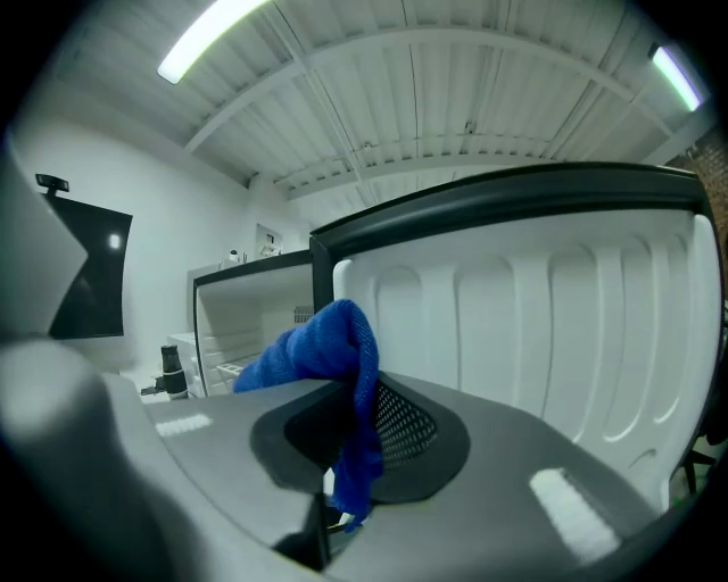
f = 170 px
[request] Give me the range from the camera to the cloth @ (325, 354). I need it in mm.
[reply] 90 mm
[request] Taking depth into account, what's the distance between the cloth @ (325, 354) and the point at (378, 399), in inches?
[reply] 1.7 in
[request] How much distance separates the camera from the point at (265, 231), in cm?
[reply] 202.6 cm
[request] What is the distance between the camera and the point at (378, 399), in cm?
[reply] 9.3 cm
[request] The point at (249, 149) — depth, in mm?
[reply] 1454 mm
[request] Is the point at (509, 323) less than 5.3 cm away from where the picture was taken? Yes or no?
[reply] No
